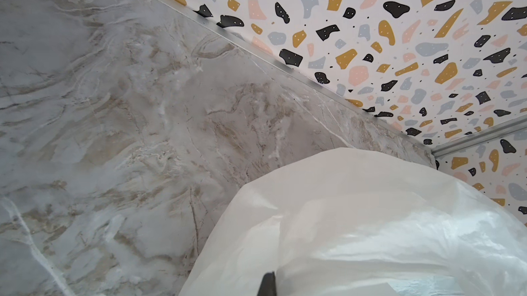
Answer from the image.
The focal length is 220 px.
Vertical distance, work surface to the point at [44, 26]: 0 mm
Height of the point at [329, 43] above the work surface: 80 mm
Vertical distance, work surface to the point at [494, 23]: 291 mm
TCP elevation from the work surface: 248 mm
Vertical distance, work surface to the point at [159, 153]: 0 mm
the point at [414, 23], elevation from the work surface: 207 mm
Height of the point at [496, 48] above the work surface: 274 mm
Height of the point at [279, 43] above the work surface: 17 mm
